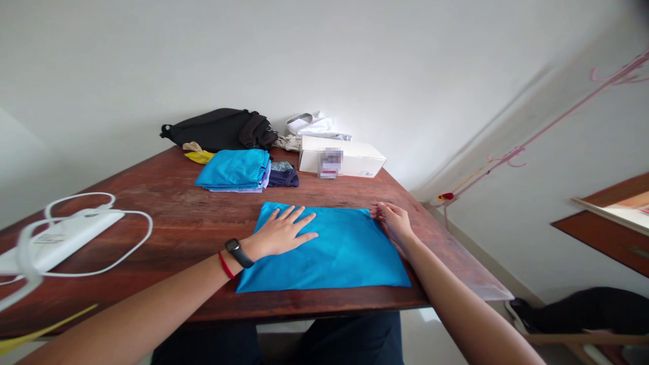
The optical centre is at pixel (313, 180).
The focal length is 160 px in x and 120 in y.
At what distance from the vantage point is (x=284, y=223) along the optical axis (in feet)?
1.152

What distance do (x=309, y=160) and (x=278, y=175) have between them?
0.455 ft

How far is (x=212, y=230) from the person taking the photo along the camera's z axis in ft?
1.186

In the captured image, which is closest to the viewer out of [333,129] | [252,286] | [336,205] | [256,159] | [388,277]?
[252,286]

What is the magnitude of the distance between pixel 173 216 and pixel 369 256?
1.562 feet

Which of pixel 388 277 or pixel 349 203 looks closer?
pixel 388 277

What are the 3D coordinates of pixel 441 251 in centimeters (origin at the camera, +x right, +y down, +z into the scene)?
(33.6, 24.8, 41.2)

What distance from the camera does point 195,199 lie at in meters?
0.436

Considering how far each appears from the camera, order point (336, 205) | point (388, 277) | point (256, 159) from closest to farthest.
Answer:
1. point (388, 277)
2. point (336, 205)
3. point (256, 159)

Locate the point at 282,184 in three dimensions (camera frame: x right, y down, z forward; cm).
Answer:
(-10.6, 1.7, 52.2)

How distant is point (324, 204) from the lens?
0.487 meters

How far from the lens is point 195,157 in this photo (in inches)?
23.34

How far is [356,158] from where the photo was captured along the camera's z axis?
63.1cm

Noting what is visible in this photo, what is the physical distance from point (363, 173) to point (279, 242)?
50.2cm

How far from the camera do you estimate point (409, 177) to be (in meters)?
1.448

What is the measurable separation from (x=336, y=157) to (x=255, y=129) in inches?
16.09

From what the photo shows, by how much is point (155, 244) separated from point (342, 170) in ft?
1.876

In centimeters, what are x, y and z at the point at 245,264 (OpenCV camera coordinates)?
(-11.4, 18.5, 26.0)

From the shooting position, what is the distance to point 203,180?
0.433m

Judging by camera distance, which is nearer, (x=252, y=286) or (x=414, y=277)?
(x=252, y=286)

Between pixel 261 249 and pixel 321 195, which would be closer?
pixel 261 249

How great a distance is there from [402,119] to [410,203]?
920 millimetres

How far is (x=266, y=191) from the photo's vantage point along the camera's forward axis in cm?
50.4
